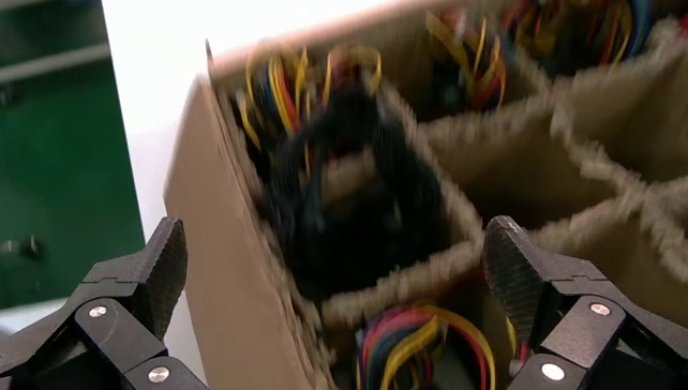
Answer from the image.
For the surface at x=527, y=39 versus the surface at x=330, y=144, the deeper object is the surface at x=527, y=39.
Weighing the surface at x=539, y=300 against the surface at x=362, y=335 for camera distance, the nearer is the surface at x=539, y=300.
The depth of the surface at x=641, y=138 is 34.5 cm.
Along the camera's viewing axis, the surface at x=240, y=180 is 23.1 cm out.
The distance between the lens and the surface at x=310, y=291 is 24.6 cm.
